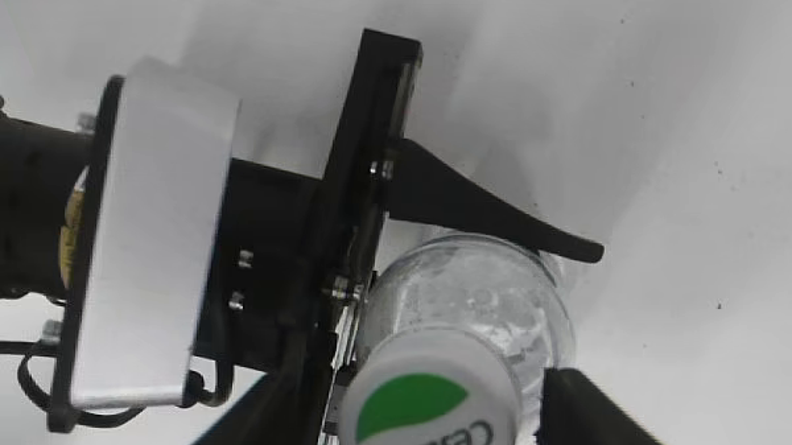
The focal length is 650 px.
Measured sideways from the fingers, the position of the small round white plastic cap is 0.2 cm to the right.
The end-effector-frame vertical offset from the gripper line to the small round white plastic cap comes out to 1.1 cm up.
